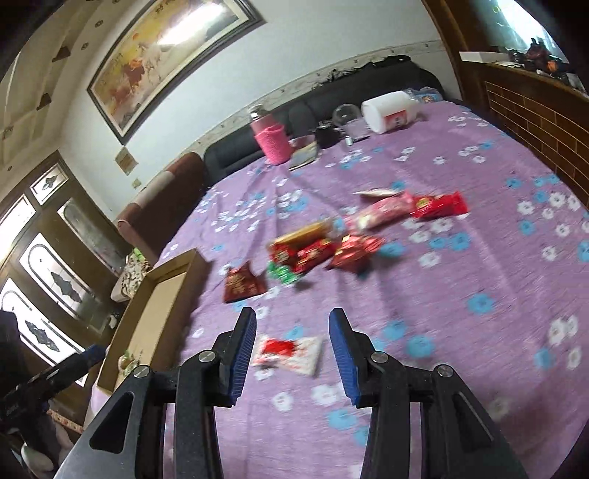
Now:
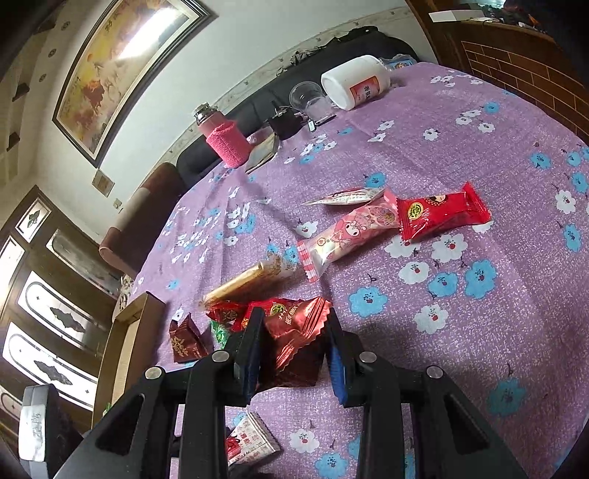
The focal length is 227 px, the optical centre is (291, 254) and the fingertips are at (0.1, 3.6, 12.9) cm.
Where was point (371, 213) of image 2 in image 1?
[395, 202]
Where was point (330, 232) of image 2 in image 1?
[368, 209]
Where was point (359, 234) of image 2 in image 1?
[387, 212]
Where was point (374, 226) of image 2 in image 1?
[397, 208]
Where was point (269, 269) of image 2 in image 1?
[326, 226]
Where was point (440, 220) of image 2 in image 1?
[437, 208]
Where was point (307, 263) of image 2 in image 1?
[351, 228]
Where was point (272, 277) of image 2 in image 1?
[327, 233]
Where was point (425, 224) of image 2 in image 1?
[428, 210]
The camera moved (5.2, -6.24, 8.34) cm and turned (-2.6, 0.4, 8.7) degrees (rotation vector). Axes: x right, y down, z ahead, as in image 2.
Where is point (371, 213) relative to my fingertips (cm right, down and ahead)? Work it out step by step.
Same point in image 1: (395, 202)
Lens distortion: too large to triangulate
Estimated depth ≈ 16.1 cm
Right of the camera ≈ 6.1 cm
Down from the camera ≈ -3.0 cm
From the fingertips = (right, down, depth) − fingertips = (6.1, -3.0, 16.1) − (0.1, 3.6, 12.9) = (6.0, -6.6, 3.2) cm
Between the fingers? no
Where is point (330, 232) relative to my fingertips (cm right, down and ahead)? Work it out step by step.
Same point in image 1: (368, 209)
Lens distortion: too large to triangulate
Estimated depth ≈ 17.3 cm
Right of the camera = (x − centre x) × depth / focal length = (330 − 291) × 17.3 / 227 = 3.0 cm
Down from the camera = (y − centre y) × depth / focal length = (232 − 254) × 17.3 / 227 = -1.7 cm
From the fingertips = (right, down, depth) − fingertips = (3.0, -1.7, 17.3) − (0.1, 3.6, 12.9) = (2.9, -5.3, 4.4) cm
Between the fingers? no
